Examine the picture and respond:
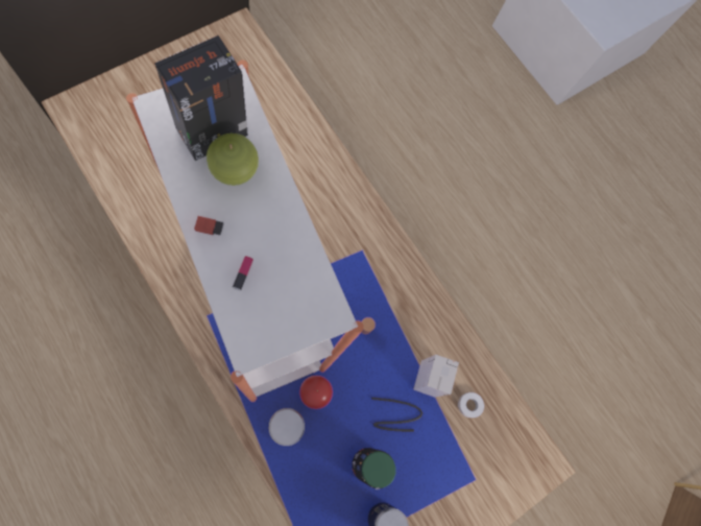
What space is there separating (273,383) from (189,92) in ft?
2.74

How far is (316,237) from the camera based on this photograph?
83.4 centimetres

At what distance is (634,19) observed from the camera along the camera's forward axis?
2.16 meters

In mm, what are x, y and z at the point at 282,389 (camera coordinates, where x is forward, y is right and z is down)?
(1354, -168, 312)

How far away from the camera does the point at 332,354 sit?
108.0cm

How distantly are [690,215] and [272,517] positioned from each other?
2.05m

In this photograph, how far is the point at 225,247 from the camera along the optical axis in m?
0.81

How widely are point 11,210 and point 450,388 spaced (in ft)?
5.66

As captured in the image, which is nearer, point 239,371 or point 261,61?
point 239,371

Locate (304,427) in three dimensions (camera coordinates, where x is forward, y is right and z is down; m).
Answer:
(1.305, -0.110, 0.389)

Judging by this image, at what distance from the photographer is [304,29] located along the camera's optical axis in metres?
2.39

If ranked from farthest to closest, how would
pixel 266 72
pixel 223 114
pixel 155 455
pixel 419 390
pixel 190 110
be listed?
pixel 155 455 > pixel 266 72 > pixel 419 390 > pixel 223 114 > pixel 190 110

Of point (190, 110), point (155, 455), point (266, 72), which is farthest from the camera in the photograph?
point (155, 455)

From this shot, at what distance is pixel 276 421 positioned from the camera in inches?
51.13

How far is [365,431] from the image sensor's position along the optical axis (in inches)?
53.29

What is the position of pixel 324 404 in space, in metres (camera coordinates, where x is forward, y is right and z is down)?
(1.307, -0.061, 0.335)

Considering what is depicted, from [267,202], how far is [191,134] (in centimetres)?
15.0

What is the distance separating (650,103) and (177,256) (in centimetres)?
220.2

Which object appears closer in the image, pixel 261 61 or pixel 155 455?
pixel 261 61

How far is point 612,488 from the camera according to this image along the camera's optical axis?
2.01 metres

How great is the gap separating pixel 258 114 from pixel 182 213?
0.20 meters

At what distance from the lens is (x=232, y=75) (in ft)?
2.32
